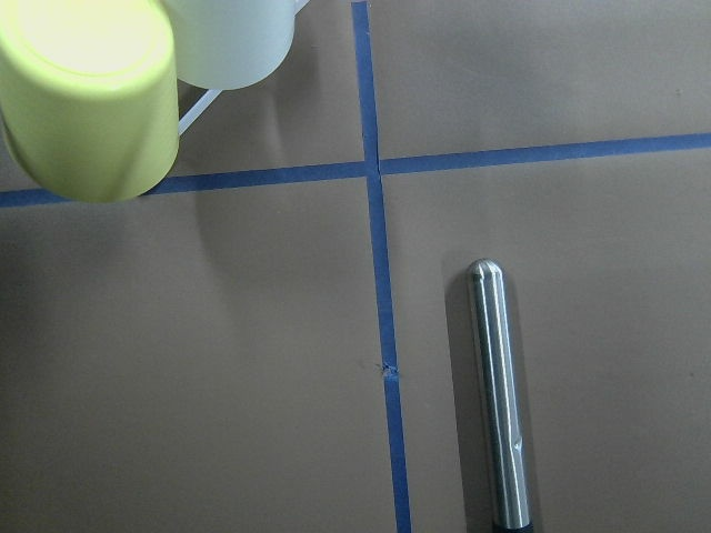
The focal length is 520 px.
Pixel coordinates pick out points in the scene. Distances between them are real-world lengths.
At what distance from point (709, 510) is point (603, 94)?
295mm

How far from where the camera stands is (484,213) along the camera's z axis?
0.335 metres

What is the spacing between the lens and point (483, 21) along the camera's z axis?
32.7 cm

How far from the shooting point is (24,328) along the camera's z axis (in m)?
0.325

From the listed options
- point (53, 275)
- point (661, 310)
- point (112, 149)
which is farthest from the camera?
point (661, 310)

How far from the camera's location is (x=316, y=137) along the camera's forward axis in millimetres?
327

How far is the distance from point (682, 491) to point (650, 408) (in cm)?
6.5

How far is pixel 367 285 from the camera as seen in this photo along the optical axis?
0.335m

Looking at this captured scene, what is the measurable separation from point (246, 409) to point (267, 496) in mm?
61

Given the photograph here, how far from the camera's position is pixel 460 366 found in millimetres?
341

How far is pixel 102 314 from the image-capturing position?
327mm

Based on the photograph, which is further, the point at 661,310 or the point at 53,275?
the point at 661,310

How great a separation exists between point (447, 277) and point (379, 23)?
166 millimetres

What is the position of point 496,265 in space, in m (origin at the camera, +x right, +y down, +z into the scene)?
(0.088, -0.002, 0.324)

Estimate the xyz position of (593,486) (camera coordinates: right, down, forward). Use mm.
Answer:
(162, 149, 352)

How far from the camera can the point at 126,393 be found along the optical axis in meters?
0.331

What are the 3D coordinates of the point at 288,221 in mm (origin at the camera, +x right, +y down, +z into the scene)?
(-43, -31, 329)

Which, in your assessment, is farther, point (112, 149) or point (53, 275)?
point (53, 275)

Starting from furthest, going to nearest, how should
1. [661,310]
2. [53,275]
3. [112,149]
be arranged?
[661,310], [53,275], [112,149]

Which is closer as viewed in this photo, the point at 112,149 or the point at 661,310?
the point at 112,149

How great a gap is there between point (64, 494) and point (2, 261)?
0.155 metres

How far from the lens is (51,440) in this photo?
33.0 cm

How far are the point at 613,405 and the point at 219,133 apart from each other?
31.5 cm
